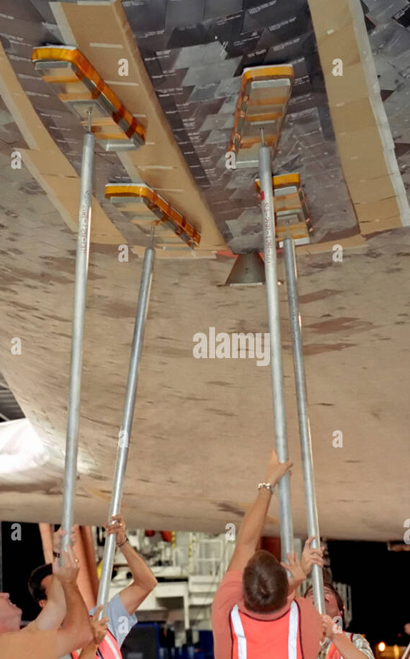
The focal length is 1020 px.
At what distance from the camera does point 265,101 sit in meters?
3.39

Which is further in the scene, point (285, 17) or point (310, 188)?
point (310, 188)

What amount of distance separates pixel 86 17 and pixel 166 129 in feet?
1.95

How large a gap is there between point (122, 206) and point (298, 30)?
3.85ft

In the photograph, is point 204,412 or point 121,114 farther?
point 204,412

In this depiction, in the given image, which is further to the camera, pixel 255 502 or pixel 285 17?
pixel 255 502

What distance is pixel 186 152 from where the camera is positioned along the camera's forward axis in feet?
12.6

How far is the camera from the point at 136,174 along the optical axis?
158 inches

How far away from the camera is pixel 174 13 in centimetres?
318

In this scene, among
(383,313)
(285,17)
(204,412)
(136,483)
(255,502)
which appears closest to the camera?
(285,17)

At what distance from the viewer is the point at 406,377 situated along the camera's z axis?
5.60 meters

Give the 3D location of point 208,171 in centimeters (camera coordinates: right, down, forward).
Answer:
(2, -60, 397)

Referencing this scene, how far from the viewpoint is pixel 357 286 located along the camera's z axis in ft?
15.5

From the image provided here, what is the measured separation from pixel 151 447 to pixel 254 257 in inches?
129

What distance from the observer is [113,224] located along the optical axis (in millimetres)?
4410

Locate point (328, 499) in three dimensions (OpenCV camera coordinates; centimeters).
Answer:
(103, 141, 846)

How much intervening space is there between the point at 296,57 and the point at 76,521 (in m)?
8.63

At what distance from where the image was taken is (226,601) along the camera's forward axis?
143 inches

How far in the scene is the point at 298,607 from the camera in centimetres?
355

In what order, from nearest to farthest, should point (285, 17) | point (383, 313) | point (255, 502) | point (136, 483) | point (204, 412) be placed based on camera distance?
point (285, 17), point (255, 502), point (383, 313), point (204, 412), point (136, 483)

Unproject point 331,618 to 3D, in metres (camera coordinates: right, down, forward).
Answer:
(0.47, 1.09, 3.80)

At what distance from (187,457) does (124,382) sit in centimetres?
168

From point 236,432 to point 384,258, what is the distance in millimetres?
2790
